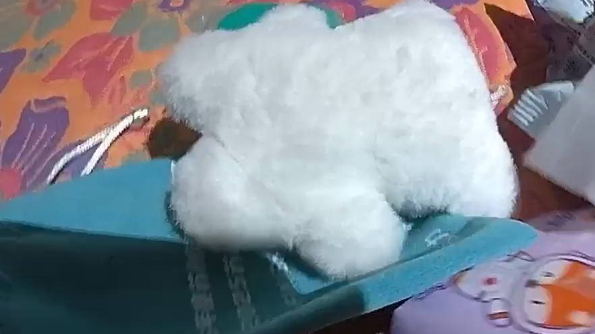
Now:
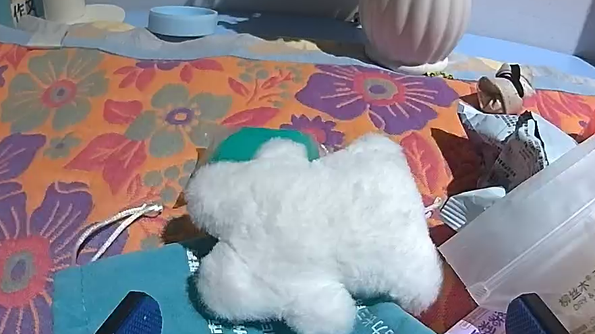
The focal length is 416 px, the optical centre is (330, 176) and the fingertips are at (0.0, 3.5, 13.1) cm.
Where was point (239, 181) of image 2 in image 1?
[231, 49]
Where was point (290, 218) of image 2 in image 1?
[305, 94]
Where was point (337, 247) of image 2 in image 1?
[376, 136]
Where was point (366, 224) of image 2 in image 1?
[417, 104]
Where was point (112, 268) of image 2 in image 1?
[73, 192]
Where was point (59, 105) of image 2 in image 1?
[43, 12]
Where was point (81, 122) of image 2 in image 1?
[64, 25]
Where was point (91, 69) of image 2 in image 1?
out of view
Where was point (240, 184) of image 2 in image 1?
[232, 53]
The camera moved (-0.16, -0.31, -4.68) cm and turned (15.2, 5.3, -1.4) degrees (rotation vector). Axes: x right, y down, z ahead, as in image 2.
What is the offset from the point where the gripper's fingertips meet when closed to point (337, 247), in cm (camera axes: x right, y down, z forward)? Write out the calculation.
Same point in image 1: (376, 136)
Lens distortion: small
Corrected for the turn = (376, 136) rotated by (-15.2, -5.3, 1.4) degrees = (337, 248)
Shift in y = 248 - 247 = 1 px, too small to triangulate
Estimated depth: about 13.7 cm
Right of the camera = (x - centre x) * depth / focal length = (337 - 330) * 13.7 / 416 = 0.2 cm
Down from the camera = (y - centre y) * depth / focal length = (247 - 176) * 13.7 / 416 = 2.3 cm
From the fingertips = (right, down, depth) - fingertips = (0.2, 2.3, 13.7) - (0.0, 3.5, 13.1) = (0.2, -1.2, 0.6) cm
Between the fingers? maybe
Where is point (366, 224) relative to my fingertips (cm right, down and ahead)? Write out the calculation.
Same point in image 1: (417, 104)
Lens distortion: too large to triangulate
Estimated depth: about 14.1 cm
Right of the camera = (x - centre x) * depth / focal length = (366 - 330) * 14.1 / 416 = 1.2 cm
Down from the camera = (y - centre y) * depth / focal length = (224 - 176) * 14.1 / 416 = 1.6 cm
From the fingertips = (right, down, depth) - fingertips = (1.2, 1.6, 14.1) - (0.0, 3.5, 13.1) = (1.2, -1.9, 1.0) cm
Between the fingers? maybe
